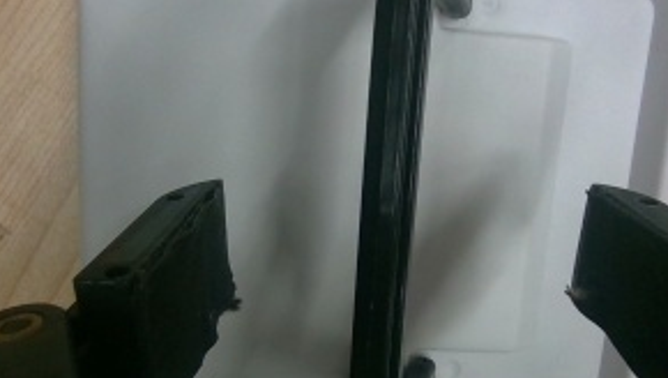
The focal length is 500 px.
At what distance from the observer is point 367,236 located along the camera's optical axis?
8.1 centimetres

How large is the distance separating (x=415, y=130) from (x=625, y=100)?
9.6cm

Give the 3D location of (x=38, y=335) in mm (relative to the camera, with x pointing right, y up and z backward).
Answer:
(-38, -19, -65)

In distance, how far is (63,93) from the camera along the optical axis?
0.146 meters

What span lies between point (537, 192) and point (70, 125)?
0.135 meters

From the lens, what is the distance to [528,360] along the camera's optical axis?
14.2cm

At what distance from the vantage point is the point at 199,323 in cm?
8.6

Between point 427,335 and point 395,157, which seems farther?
point 427,335

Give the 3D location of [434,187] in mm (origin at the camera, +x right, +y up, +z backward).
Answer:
(28, 0, -137)

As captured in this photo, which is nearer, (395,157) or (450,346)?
(395,157)

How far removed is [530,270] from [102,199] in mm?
117

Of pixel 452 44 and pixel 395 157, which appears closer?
pixel 395 157

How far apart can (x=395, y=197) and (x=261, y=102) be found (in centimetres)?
7.0

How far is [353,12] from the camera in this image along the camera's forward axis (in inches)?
5.22

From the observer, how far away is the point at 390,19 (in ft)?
0.220

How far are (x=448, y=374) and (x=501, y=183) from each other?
0.187 feet

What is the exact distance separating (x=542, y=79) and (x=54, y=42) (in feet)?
0.448

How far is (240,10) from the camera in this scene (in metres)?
0.133

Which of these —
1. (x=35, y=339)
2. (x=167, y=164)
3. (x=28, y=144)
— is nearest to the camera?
(x=35, y=339)

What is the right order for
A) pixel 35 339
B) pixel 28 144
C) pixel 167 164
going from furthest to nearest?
pixel 28 144 → pixel 167 164 → pixel 35 339

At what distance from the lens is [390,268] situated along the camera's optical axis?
3.23 inches

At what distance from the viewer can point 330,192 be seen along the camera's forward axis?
5.47 inches

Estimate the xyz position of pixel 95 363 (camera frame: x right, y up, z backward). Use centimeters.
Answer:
(-3.2, -2.4, -6.9)
